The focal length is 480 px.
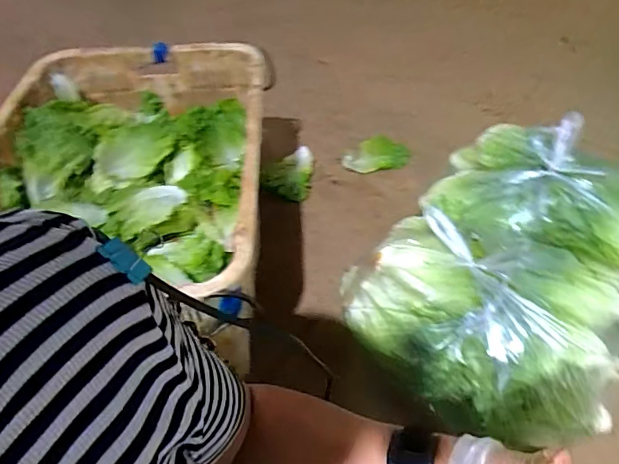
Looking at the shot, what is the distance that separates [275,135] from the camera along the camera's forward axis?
1.335 metres

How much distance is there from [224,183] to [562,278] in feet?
1.887

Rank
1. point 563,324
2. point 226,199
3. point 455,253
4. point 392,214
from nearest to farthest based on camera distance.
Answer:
point 563,324 → point 455,253 → point 226,199 → point 392,214

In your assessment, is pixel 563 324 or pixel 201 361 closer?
pixel 201 361

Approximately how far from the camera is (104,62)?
104.4 cm

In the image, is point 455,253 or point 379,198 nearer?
point 455,253

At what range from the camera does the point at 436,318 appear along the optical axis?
0.736m

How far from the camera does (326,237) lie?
1.110 m

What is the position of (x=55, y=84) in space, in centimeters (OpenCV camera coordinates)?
(-52.4, -30.4, 99.5)

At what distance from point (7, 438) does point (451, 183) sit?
2.911 feet

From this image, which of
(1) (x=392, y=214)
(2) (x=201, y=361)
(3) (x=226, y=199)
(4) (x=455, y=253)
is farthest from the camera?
(1) (x=392, y=214)

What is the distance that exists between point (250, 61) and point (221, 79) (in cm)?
9.2

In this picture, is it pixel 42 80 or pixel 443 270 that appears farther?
pixel 42 80

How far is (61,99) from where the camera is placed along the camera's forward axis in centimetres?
101.2

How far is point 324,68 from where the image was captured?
1.614m

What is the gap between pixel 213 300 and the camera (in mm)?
651

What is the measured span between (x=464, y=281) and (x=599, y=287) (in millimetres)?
224

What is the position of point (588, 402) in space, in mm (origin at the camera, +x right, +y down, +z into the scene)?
(397, 243, 679)

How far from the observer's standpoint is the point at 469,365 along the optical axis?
0.719m

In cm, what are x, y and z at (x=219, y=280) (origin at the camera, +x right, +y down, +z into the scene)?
(-11.3, 6.1, 60.9)

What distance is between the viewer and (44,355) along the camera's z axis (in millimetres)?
195

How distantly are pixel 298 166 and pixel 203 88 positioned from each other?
0.336m

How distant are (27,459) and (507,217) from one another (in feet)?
2.837
